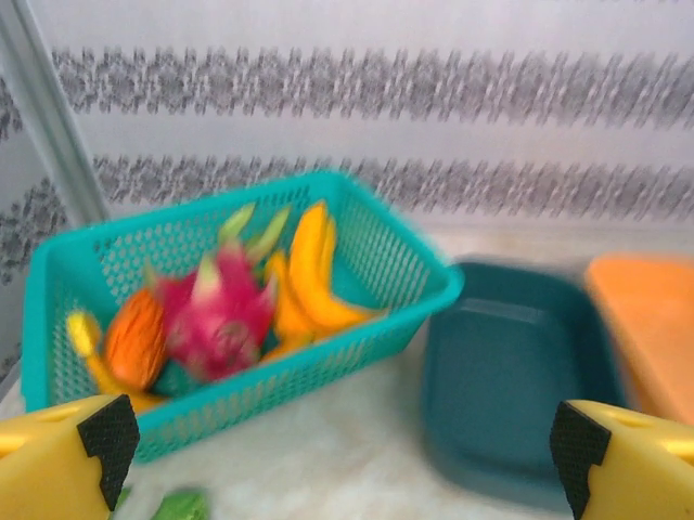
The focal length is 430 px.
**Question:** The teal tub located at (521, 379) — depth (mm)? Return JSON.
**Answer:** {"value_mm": 430}

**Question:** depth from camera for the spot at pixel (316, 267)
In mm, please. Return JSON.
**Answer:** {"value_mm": 469}

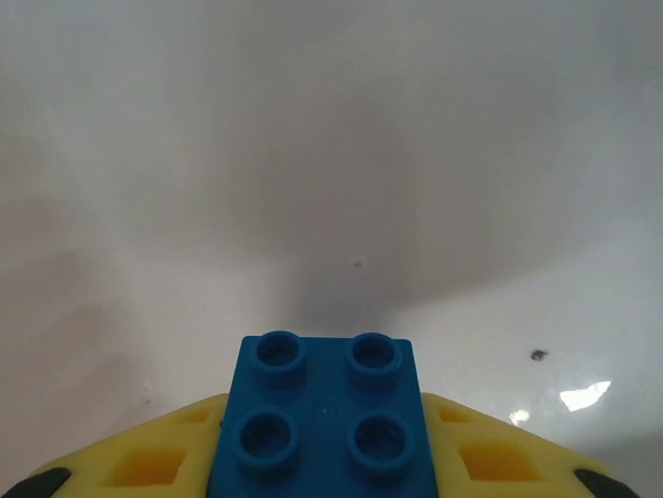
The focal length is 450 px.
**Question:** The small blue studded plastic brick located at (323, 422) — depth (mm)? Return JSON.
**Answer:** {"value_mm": 72}

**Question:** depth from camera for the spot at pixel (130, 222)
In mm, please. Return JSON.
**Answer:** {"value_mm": 115}

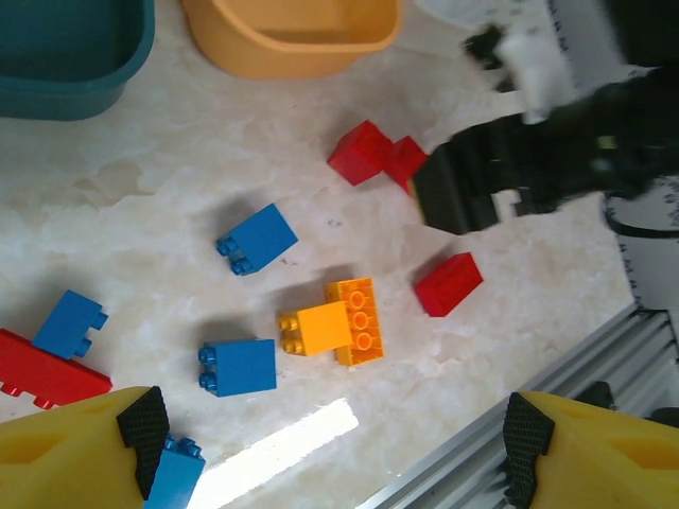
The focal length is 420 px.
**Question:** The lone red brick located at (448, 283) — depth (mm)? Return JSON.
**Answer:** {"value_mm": 368}

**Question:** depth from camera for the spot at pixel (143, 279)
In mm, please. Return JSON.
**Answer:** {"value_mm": 265}

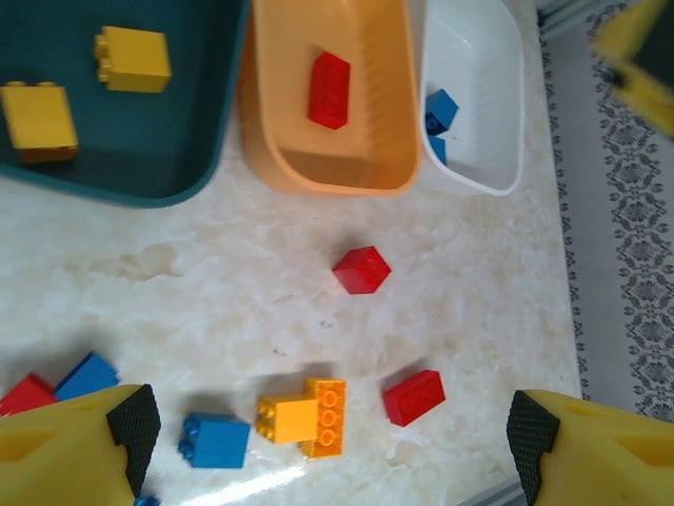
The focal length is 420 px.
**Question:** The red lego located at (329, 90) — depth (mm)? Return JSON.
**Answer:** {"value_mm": 388}

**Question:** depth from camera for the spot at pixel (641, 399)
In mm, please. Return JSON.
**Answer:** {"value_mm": 615}

